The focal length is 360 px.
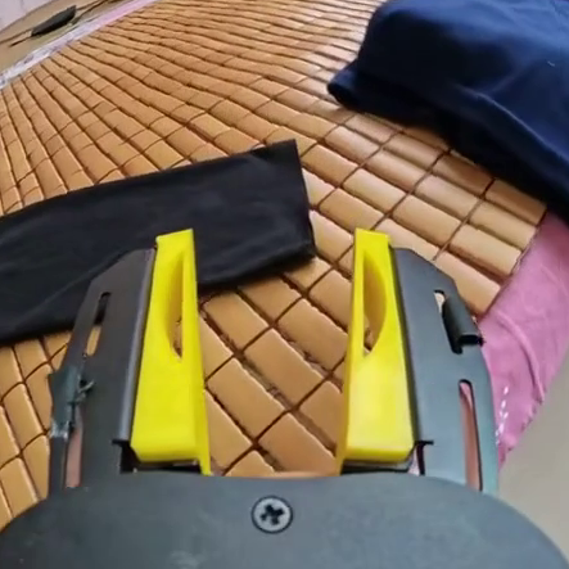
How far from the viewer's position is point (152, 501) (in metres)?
0.047

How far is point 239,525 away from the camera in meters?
0.046

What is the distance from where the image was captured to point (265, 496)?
4.9 cm

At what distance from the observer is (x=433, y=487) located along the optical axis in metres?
0.049

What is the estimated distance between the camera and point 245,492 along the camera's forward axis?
0.050m

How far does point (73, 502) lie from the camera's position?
0.045m

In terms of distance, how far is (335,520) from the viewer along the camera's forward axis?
0.047 meters

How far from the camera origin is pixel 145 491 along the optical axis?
0.048 meters

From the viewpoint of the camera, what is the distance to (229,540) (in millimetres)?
44

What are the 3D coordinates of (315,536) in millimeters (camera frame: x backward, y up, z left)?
(-45, -36, -4)
